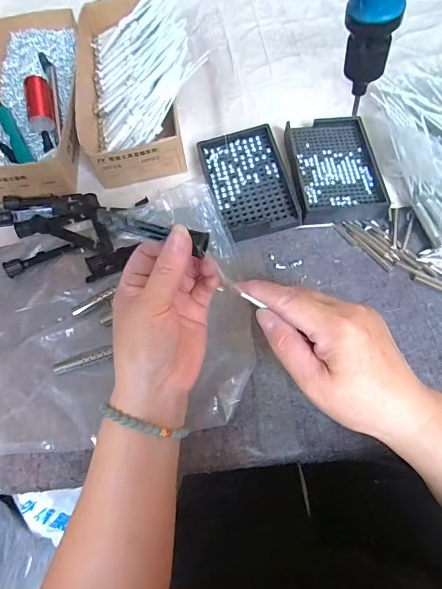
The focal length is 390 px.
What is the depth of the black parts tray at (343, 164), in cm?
43.6
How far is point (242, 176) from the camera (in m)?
0.42
